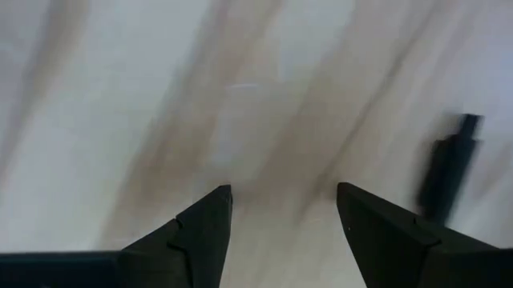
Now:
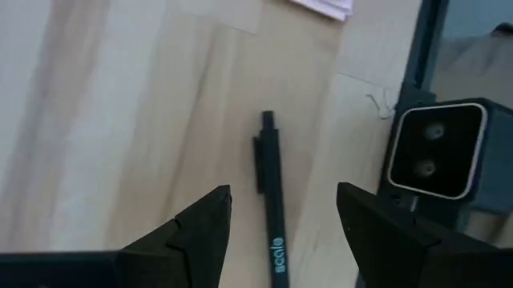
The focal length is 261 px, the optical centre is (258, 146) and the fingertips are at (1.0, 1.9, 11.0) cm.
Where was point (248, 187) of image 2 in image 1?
[407, 197]
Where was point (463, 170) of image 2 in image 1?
out of view
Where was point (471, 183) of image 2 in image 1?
out of view
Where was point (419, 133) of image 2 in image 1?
out of view
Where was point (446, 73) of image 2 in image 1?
out of view
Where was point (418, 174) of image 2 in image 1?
out of view
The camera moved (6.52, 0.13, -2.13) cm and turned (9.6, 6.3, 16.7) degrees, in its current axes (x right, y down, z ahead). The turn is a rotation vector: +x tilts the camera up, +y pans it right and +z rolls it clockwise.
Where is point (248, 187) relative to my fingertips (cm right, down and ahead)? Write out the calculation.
Match in image 1: (407, 197)
Lens distortion: small
With the camera's turn undone = (407, 197) rotated by (-9.6, -6.3, -16.7) degrees = (390, 199)
Shift in x = 390 − 248 = 142 px
Pixels from centre = 390 − 258 = 132 px
Depth = (focal length × move right − pixels from centre × move ahead) ÷ shift = (261 × 6.52 − 132 × (-2.13)) ÷ 142 = (1701.72 − (-281.16)) ÷ 142 = 1982.88 ÷ 142 = 14.0 cm
Right of the camera = (x − centre x) × depth ÷ focal length = (248 − 258) × 14.0 ÷ 261 = -0.5 cm
Down from the camera = (y − centre y) × depth ÷ focal length = (187 − 146) × 14.0 ÷ 261 = 2.2 cm
Offset = (right, down, depth) − fingertips = (-0.5, 2.2, 14.0) − (1.0, 1.9, 11.0) = (-1.5, 0.3, 3.0) cm
Between the fingers? no
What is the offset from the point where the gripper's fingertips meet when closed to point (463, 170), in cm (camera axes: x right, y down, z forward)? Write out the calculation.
Match in image 1: out of view, so can't triangulate
Estimated depth ≈ 10.6 cm
Right of the camera ≈ 8.5 cm
Down from the camera ≈ 1.0 cm
Offset = (right, down, depth) − fingertips = (8.5, 1.0, 10.6) − (1.0, 1.9, 11.0) = (7.5, -0.9, -0.4) cm
Between the fingers? no
